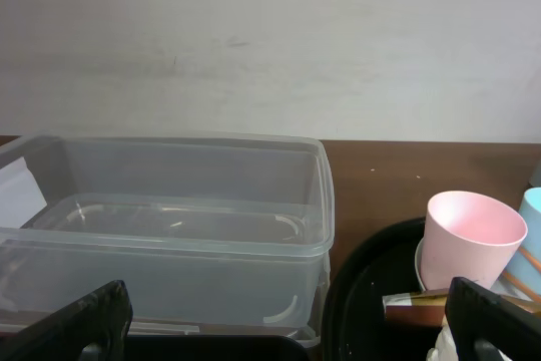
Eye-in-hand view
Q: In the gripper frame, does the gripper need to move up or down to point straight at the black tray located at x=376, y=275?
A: You'd move down.
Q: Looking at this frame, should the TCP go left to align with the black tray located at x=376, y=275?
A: no
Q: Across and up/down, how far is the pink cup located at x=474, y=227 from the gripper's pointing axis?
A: Move 17.4 cm to the right and 10.1 cm down.
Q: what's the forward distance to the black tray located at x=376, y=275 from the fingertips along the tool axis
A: Approx. 18.3 cm.
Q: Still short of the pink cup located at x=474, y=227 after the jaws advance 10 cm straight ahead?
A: yes
